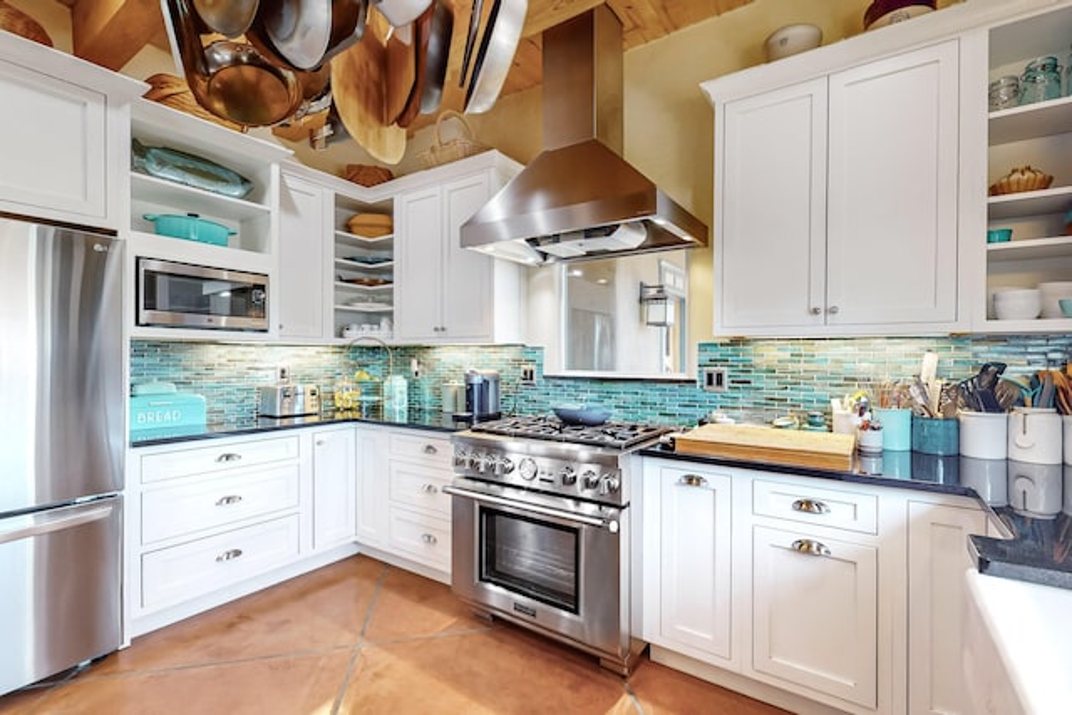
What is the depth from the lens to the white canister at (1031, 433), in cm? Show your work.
Edge pixels: (1035, 408), (1035, 464)
Real span parallel to the image plane ≈ 18.0 cm
Span in the image = 464 - 408 = 56 px
Focal length ≈ 510 px
Depth = focal length * real span / span in the image = 510 * 18.0 / 56 = 163.9 cm
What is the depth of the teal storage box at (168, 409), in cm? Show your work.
Edge pixels: (130, 412), (206, 410)
Real span parallel to the image plane ≈ 38.1 cm
Span in the image = sqrt((206 - 130)^2 + (412 - 410)^2) = 76 px
Depth = focal length * real span / span in the image = 510 * 38.1 / 76 = 255.7 cm
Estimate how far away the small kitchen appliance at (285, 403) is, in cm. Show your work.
Edge pixels: (257, 402), (320, 400)
Real span parallel to the image plane ≈ 38.6 cm
Span in the image = sqrt((320 - 257)^2 + (402 - 400)^2) = 63 px
Depth = focal length * real span / span in the image = 510 * 38.6 / 63 = 312.5 cm
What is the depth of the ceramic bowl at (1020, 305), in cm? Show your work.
Edge pixels: (993, 304), (1041, 304)
Real span parallel to the image plane ≈ 16.1 cm
Span in the image = 1041 - 993 = 48 px
Depth = focal length * real span / span in the image = 510 * 16.1 / 48 = 171.1 cm
